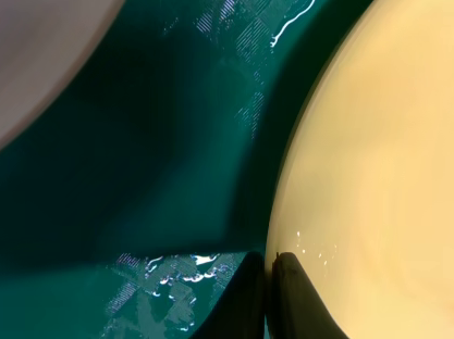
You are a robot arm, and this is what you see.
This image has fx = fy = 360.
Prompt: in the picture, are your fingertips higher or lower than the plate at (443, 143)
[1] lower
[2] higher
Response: 1

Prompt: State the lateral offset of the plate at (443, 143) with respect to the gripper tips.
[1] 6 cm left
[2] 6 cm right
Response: 2

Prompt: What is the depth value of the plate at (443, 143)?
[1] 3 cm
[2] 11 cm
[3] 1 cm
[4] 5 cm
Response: 2

